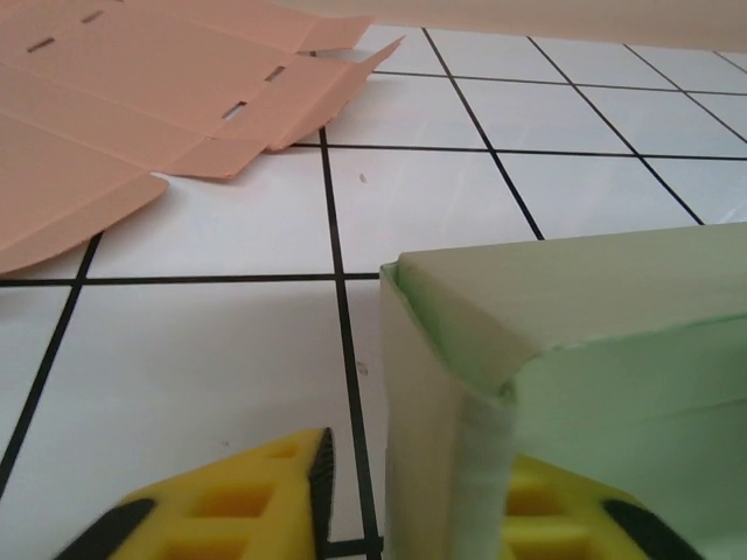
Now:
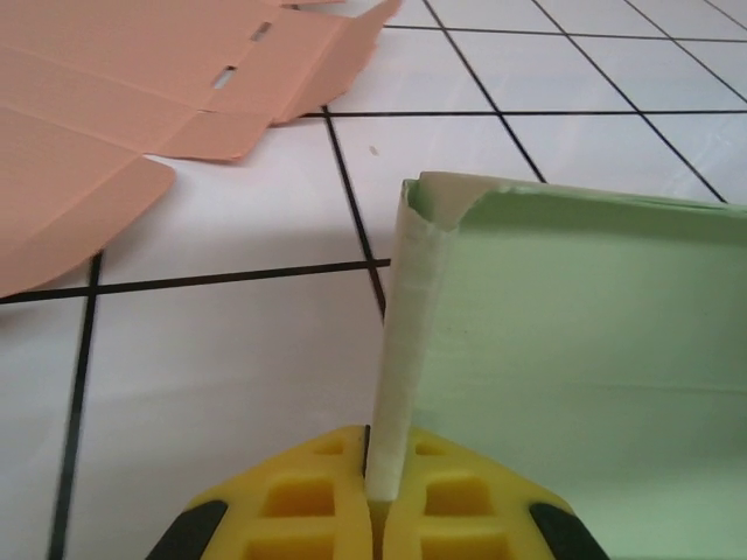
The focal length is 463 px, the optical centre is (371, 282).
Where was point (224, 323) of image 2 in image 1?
[189, 319]
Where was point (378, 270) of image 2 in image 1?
[346, 282]
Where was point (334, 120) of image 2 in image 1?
[329, 151]
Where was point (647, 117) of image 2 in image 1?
[645, 160]
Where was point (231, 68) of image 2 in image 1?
[243, 103]
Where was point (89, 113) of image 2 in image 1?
[110, 136]
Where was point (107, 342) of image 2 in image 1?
[80, 327]
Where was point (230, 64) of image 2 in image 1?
[243, 100]
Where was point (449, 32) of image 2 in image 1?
[456, 79]
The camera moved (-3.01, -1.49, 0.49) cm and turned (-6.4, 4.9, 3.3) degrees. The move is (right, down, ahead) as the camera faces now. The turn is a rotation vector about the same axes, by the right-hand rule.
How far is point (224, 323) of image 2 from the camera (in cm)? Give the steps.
Same point in image 1: (189, 319)
Lens distortion: small
With the camera's turn undone = (189, 319) rotated by (6.4, -4.9, -3.3) degrees = (143, 280)
Shift in x = 143 - 224 = -81 px
Pixels from centre = 143 - 371 = -228 px
Depth = (focal length · move right - pixels from centre · move ahead) / shift = (463 · (-3.01) - (-228) · 0.49) / (-81) = (-1393.63 - (-111.72)) / (-81) = -1281.91 / (-81) = 15.8 cm
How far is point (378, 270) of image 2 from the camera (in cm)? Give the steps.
Same point in image 1: (346, 282)
Lens distortion: small
With the camera's turn undone = (346, 282) rotated by (6.4, -4.9, -3.3) degrees = (304, 232)
Shift in x = 304 - 378 = -74 px
Pixels from centre = 304 - 371 = -67 px
Depth = (focal length · move right - pixels from centre · move ahead) / shift = (463 · (-3.01) - (-67) · 0.49) / (-74) = (-1393.63 - (-32.83)) / (-74) = -1360.8 / (-74) = 18.4 cm
